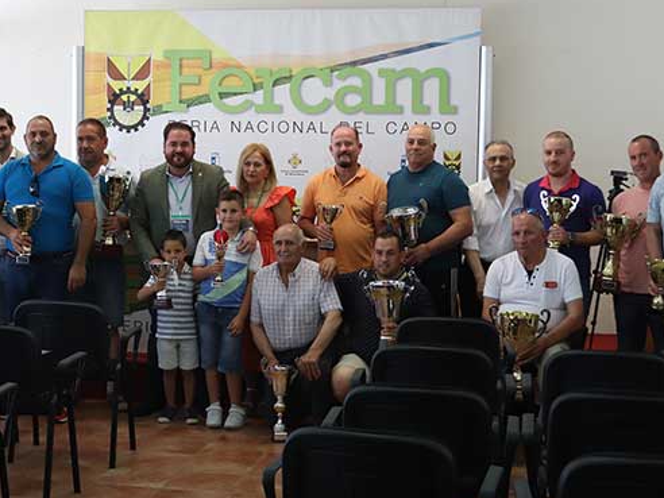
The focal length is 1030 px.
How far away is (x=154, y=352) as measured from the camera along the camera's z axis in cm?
626

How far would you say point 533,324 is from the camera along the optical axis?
517 cm

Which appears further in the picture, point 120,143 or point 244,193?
point 120,143

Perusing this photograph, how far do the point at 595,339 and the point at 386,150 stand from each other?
8.00 ft

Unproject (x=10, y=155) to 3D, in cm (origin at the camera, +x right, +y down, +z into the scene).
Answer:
(-203, -59, 635)

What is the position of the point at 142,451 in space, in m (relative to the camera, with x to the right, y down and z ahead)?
(-1.02, 1.09, 5.50)

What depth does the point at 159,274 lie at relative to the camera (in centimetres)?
585

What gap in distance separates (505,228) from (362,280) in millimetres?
1069

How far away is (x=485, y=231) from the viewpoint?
634cm

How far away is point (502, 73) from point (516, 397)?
4.93 meters

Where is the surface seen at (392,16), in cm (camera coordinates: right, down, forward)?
(51, -199, 878)

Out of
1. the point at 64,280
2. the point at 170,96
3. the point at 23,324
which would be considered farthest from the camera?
the point at 170,96

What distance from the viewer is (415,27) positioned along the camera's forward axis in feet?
28.7

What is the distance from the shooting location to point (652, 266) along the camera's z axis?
5.86 meters

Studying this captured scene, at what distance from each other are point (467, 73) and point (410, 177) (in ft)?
9.60

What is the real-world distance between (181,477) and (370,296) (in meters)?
1.38

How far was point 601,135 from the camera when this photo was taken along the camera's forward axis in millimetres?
9086

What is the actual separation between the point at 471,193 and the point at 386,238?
3.96ft

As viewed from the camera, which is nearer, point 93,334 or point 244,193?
point 93,334

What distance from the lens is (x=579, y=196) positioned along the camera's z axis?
20.3 ft

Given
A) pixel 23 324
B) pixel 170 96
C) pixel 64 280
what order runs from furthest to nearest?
pixel 170 96 → pixel 64 280 → pixel 23 324

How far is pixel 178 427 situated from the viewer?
6.05m

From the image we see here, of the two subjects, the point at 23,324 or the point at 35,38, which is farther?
the point at 35,38
